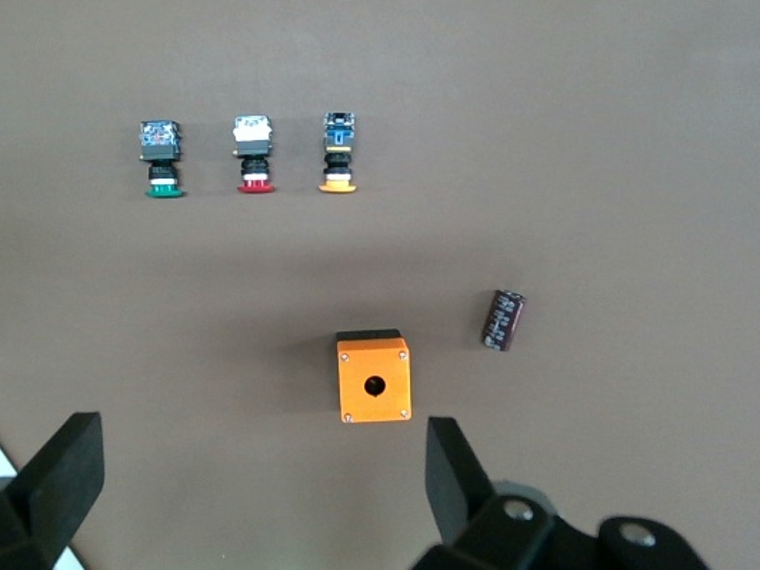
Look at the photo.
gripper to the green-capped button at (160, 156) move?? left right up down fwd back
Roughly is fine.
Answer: Left by 0.13m, up by 0.09m, forward by 0.42m.
